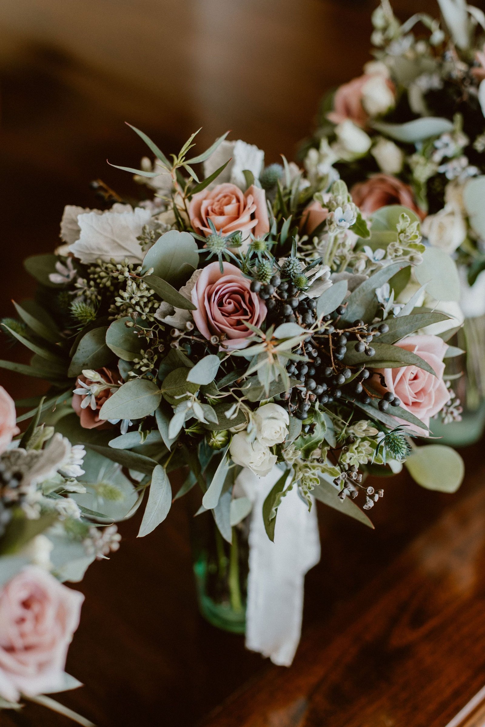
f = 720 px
**Question:** What's the physical length of the blush pink rose at pixel (419, 380)? No need to be exact. Don't use digits.
**Answer:** Six centimetres

**Question:** Looking at the picture, what's the actual width of the green foliage at pixel (414, 129)? No need to be exact. Don't use digits.
**Answer:** Two centimetres

**Question:** Width of the white fabric wrap at pixel (277, 569) please. No need to be exact. Don't use digits.
**Answer:** Six centimetres

**Question:** Given the glass mason jar at pixel (221, 573) and the narrow green leaf at pixel (156, 502), return the one farther from the camera.
**Answer:** The glass mason jar

**Question:** For my lab report, what is the width of the blush pink rose at pixel (419, 380)? No need to be exact. Don't use digits.
**Answer:** Four centimetres

